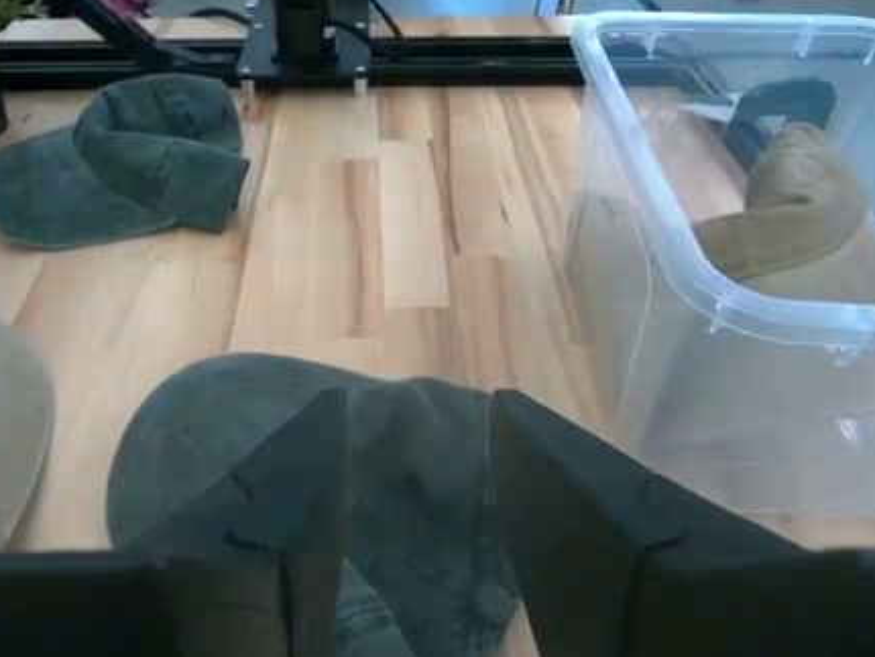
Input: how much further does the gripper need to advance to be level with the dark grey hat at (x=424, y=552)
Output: 5 inches
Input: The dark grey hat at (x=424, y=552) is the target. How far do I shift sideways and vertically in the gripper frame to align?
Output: right 1 inch / down 6 inches
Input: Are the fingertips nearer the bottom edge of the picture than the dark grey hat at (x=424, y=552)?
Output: no
